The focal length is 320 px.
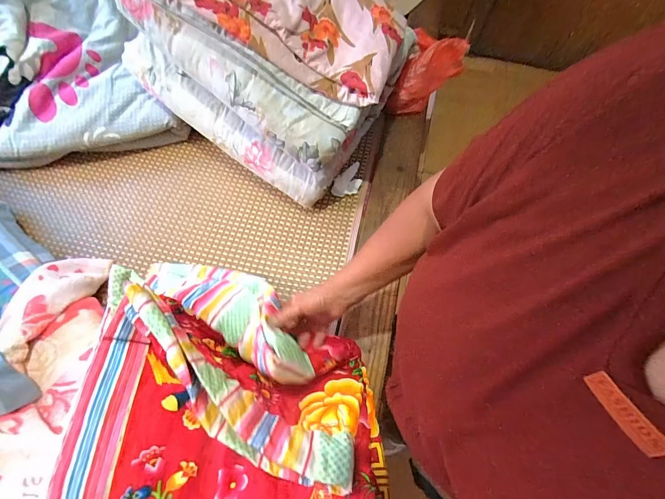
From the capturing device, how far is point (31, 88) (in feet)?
2.243

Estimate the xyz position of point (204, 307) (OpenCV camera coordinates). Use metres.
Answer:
(-0.218, 0.099, 0.541)

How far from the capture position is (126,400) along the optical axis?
0.458 meters

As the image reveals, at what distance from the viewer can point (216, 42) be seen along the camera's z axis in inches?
21.54

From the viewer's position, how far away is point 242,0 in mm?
531

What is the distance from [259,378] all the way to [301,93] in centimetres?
50.4

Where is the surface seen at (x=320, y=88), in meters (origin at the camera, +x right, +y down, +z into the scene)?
(-0.022, -0.293, 0.582)

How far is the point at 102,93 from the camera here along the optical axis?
72.5 cm

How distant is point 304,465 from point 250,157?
574mm

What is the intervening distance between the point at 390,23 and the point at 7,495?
3.211 feet

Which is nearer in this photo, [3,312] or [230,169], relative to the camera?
[3,312]

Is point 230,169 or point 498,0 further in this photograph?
point 498,0

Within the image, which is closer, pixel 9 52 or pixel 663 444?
pixel 663 444

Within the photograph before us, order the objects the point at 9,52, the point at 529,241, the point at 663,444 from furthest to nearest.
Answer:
the point at 9,52 > the point at 529,241 > the point at 663,444

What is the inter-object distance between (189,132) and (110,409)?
0.618 metres

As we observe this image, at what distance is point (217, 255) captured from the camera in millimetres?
699

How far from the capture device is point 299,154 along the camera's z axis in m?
0.625

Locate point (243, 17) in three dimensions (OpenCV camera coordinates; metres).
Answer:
(-0.149, -0.386, 0.532)

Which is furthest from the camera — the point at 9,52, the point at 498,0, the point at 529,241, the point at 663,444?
the point at 498,0

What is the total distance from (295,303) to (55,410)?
0.400 meters

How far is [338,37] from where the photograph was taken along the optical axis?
596 mm

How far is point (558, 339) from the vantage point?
19.0 centimetres

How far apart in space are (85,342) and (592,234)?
0.689 m
